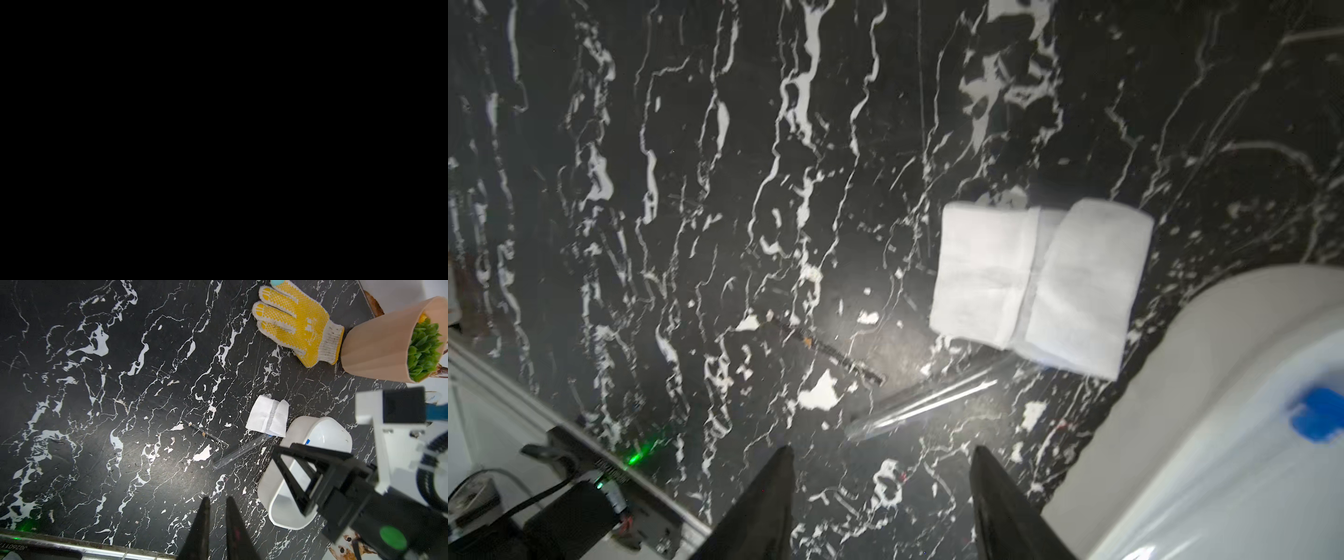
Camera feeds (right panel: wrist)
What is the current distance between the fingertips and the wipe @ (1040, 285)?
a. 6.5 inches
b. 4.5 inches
b.
